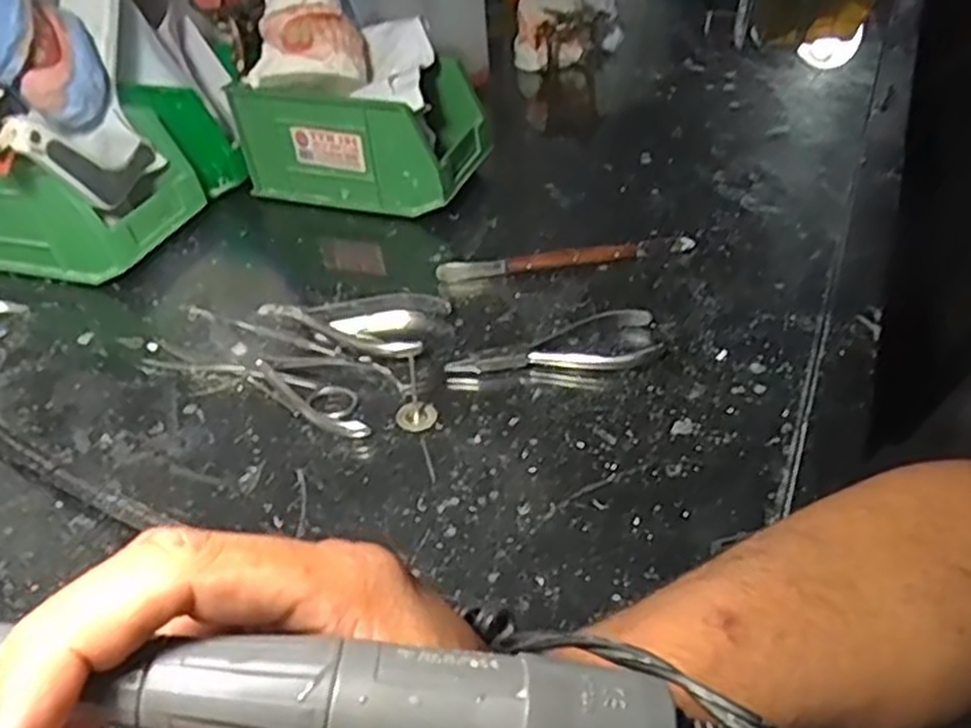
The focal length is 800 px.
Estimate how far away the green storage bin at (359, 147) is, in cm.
61.9
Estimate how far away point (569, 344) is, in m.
0.47
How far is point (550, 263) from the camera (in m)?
0.53
